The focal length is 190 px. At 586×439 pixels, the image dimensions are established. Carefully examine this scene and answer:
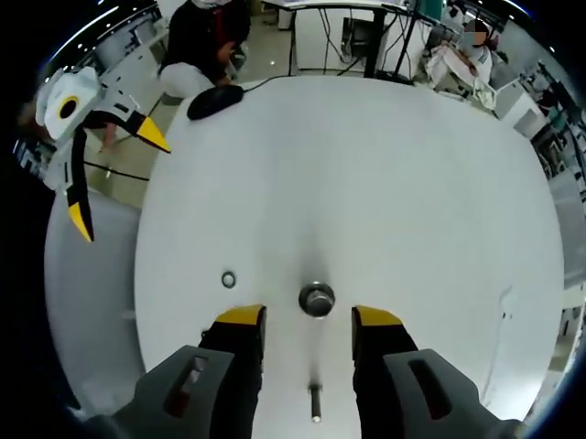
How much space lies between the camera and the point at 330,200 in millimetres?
222

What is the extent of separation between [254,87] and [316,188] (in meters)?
0.251

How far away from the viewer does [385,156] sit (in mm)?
237

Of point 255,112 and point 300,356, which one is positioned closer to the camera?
point 300,356

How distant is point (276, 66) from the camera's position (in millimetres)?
1313

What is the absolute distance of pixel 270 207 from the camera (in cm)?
22.3

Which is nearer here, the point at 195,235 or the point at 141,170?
the point at 195,235

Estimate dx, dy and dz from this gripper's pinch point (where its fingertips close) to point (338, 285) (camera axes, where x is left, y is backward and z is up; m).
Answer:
(-0.036, -0.069, -0.003)

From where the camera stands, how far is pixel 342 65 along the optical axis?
1.246 meters

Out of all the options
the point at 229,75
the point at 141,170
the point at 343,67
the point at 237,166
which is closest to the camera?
the point at 237,166

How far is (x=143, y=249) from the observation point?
0.707ft

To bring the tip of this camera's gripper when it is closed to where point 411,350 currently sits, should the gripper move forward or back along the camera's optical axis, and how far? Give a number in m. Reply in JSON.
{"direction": "back", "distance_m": 0.071}

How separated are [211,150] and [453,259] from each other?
372 mm

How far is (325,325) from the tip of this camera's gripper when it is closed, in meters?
0.076

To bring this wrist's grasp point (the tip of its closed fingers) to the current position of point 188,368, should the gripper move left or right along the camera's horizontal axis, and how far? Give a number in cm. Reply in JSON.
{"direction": "left", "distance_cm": 4.4}

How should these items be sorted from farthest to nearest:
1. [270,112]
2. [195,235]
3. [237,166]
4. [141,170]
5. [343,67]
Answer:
[343,67] > [141,170] > [270,112] > [237,166] > [195,235]

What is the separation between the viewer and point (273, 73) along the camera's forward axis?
127.1cm

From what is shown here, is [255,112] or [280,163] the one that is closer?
[280,163]

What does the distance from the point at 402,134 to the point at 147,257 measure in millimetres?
419

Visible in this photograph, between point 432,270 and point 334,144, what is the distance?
20.7 cm

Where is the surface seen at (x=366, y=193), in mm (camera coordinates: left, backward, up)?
(-80, -223, 37)

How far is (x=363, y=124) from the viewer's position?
0.255m

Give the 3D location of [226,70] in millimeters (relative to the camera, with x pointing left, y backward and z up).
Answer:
(405, -773, 849)

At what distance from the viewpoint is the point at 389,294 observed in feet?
0.618

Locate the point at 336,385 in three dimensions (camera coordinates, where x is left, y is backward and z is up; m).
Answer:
(-0.041, -0.160, -0.181)

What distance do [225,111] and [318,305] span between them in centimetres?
32.6

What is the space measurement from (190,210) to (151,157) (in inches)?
60.79
